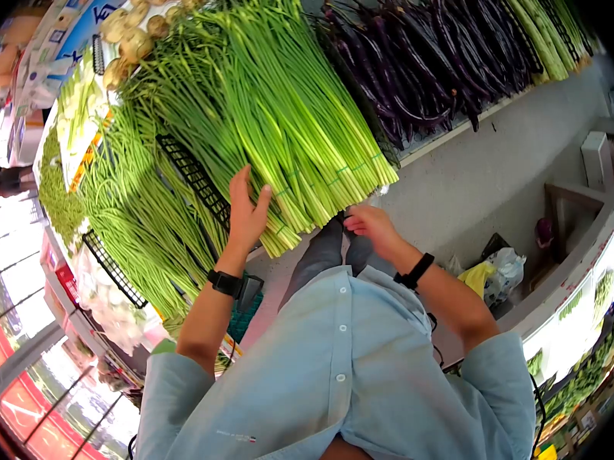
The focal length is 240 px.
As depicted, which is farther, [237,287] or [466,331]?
[237,287]

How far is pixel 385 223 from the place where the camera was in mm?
446

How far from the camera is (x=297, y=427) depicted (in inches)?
6.80

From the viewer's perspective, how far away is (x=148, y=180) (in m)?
0.549

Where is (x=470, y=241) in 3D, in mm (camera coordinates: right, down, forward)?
(1038, 65, 1241)

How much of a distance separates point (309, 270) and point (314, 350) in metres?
0.398

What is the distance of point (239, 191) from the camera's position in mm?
413

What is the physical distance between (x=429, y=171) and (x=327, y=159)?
99.2 cm

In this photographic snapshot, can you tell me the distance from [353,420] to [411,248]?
32.2 centimetres

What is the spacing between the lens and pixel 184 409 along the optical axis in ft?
0.607

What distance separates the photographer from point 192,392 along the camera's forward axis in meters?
0.221

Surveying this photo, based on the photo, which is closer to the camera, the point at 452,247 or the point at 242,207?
the point at 242,207

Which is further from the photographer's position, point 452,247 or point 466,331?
point 452,247

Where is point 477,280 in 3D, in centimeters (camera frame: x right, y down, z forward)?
(86.1, 24.8, 93.8)

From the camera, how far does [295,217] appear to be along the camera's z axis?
0.507m

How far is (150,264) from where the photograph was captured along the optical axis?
0.667 metres

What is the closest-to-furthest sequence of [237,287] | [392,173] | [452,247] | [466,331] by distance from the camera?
[466,331] < [237,287] < [392,173] < [452,247]

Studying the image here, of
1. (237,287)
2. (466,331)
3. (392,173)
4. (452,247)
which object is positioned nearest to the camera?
(466,331)

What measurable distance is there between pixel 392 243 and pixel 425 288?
0.105 metres

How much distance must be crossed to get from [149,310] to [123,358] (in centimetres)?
115.6

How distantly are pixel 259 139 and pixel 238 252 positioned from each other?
9.63 inches

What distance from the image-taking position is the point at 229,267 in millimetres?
401

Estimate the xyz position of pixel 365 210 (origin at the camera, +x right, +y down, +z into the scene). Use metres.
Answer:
(0.119, -0.039, 0.472)
